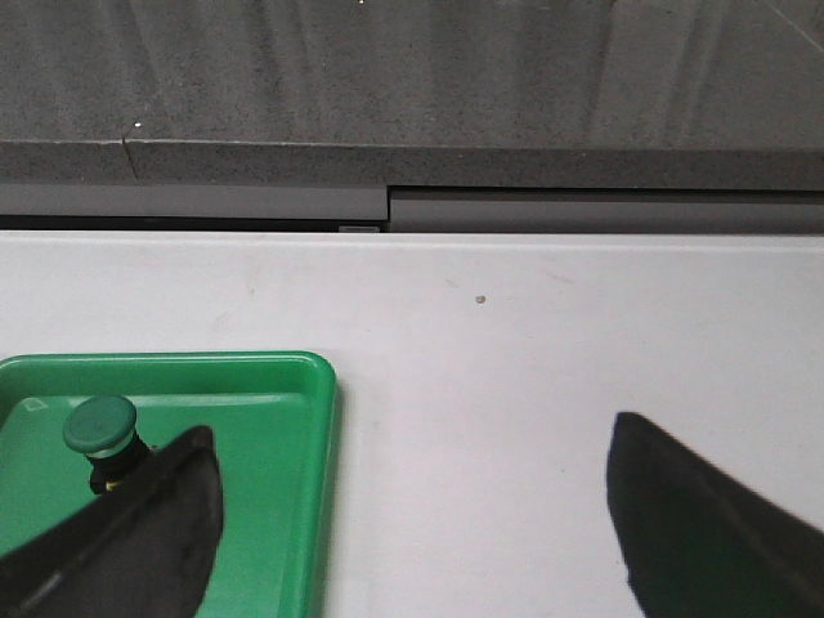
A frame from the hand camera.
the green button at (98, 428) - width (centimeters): 3.7
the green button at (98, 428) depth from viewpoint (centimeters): 35.0
